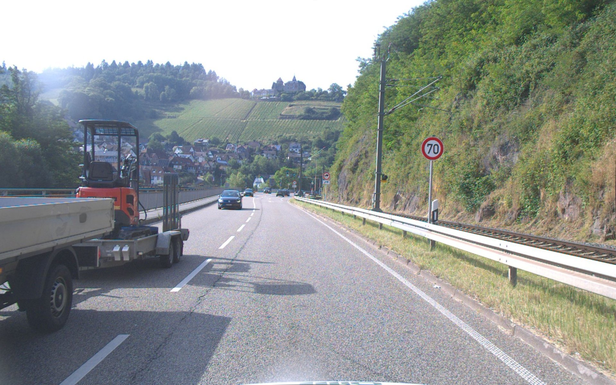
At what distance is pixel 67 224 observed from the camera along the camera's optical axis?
5617 mm

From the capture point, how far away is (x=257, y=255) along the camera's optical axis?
1228 centimetres

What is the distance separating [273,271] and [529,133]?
76.6 ft

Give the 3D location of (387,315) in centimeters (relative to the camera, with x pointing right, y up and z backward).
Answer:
(93, -150, -646)

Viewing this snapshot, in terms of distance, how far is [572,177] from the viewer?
22.1 m

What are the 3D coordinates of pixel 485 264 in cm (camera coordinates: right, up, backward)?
(320, -132, -962)

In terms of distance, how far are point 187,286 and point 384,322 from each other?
3639 mm

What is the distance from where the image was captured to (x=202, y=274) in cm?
950

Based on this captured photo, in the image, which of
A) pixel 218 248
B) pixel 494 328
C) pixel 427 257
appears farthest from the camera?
pixel 218 248

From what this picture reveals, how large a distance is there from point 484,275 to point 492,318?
5.16 feet

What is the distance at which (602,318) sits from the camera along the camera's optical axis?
16.9 feet

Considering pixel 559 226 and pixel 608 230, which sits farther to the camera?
pixel 559 226

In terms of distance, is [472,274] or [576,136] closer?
[472,274]

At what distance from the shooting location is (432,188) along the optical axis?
130 ft

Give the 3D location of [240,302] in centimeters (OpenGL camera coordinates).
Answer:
(-99, -147, -709)

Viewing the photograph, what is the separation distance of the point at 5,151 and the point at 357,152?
6729 centimetres

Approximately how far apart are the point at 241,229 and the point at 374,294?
1301 centimetres

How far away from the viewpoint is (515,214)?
90.9 feet

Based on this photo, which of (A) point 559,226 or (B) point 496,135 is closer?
(A) point 559,226

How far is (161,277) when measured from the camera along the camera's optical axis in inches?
361

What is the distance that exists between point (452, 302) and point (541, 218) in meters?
19.4

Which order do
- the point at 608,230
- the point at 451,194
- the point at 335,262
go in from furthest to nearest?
1. the point at 451,194
2. the point at 608,230
3. the point at 335,262

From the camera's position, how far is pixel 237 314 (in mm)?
6499
